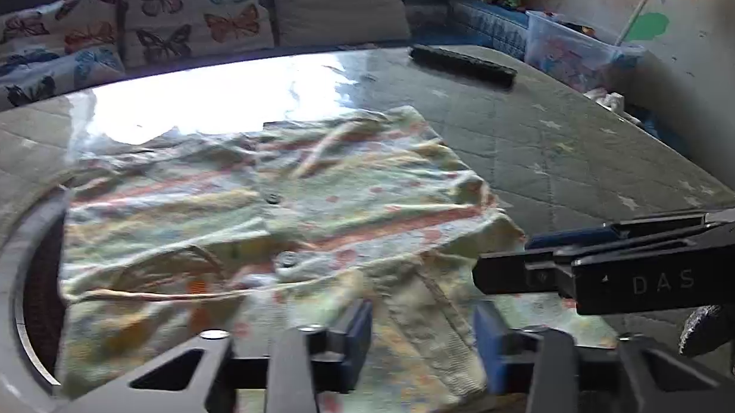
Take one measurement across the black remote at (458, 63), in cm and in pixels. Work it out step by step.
True span ≈ 16.6 cm
Edge pixels: (410, 50), (514, 79)
Span in pixels = √((514 - 410)² + (79 - 50)²) = 108 px
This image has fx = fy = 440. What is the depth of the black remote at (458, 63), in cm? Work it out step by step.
Depth = focal length · true span / span in pixels = 440 · 16.6 / 108 = 67.6 cm
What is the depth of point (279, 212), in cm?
30.6
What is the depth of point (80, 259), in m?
0.231
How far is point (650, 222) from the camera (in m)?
0.209
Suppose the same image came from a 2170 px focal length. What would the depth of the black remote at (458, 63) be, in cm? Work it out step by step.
Depth = focal length · true span / span in pixels = 2170 · 16.6 / 108 = 333.5 cm
